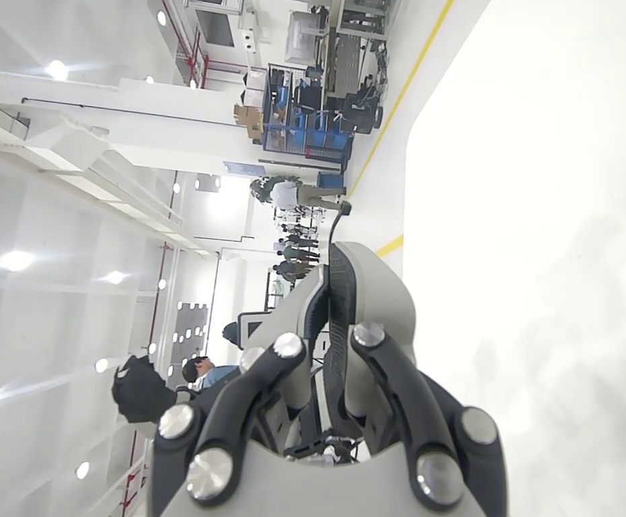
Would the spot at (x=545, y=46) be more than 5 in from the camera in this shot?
Yes
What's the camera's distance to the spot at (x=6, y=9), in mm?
Somewhere near 4166 mm.
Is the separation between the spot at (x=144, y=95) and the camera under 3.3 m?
No
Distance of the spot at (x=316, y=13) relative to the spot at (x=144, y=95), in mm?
Around 3483 mm.
